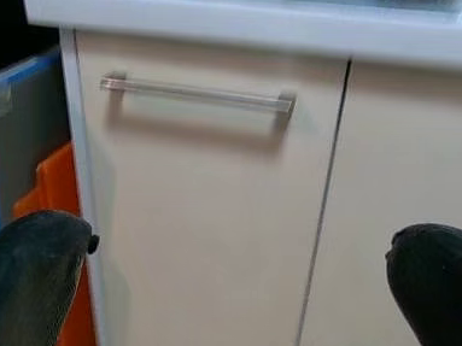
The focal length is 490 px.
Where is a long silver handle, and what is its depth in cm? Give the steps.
Location: (113, 82)
Opposite edges: (102, 80), (294, 104)
Span in pixels = sqrt((294 - 102)^2 + (104 - 80)^2) = 193 px
Physical span: about 21.2 cm
Distance = focal length * physical span / span in pixels = 490 * 21.2 / 193 = 53.8 cm
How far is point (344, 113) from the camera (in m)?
0.471
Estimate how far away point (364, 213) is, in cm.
51.5
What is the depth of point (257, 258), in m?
0.594
